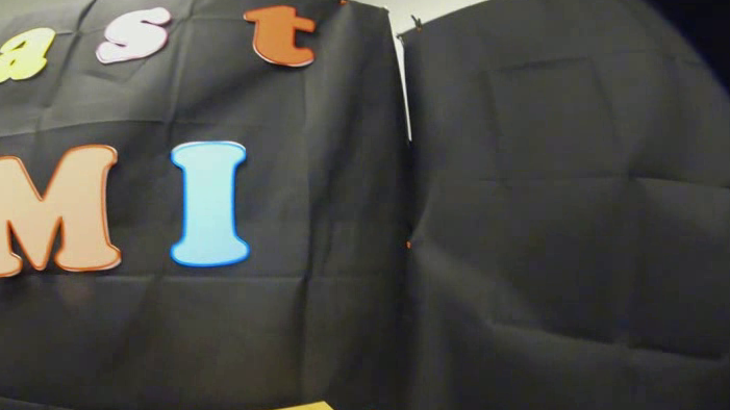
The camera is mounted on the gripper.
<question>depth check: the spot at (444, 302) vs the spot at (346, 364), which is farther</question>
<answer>the spot at (444, 302)</answer>
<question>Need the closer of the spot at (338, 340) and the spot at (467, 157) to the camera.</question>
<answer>the spot at (338, 340)</answer>
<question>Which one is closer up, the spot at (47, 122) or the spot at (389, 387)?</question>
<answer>the spot at (47, 122)</answer>
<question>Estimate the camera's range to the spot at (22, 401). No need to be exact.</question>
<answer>334 mm</answer>
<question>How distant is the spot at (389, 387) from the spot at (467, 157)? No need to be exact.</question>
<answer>719 mm</answer>
